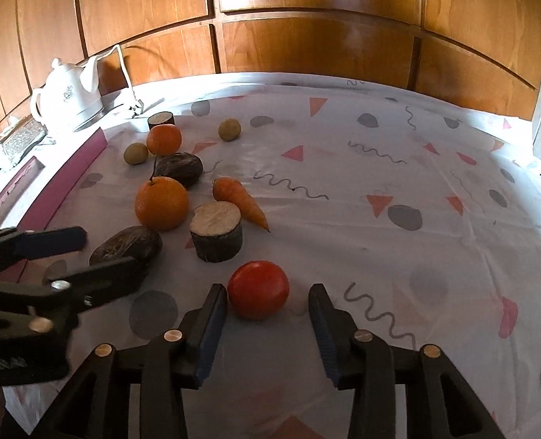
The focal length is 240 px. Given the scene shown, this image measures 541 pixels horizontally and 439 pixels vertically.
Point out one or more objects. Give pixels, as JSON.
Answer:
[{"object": "patterned box", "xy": [22, 136]}]

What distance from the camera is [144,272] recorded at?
117 mm

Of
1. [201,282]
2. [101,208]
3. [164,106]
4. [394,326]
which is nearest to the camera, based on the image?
[394,326]

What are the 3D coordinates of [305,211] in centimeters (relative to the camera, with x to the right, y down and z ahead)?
(2.6, -0.6, 17.3)

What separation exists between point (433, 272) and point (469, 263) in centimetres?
4.0

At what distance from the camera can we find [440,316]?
0.354 ft

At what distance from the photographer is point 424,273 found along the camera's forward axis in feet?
0.43

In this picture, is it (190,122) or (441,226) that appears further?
(190,122)

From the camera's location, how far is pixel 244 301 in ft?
0.35

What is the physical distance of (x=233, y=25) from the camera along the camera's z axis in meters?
0.34

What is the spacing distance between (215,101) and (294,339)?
312mm

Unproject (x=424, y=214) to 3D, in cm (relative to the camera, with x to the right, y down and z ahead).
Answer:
(12.5, -0.5, 16.7)

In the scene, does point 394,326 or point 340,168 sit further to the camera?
point 340,168

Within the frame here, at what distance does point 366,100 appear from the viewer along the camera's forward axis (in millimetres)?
281

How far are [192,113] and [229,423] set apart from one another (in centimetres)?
35.3

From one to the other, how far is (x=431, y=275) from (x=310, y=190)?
0.11 m

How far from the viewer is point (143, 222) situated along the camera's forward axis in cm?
15.2

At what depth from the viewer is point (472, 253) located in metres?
0.14
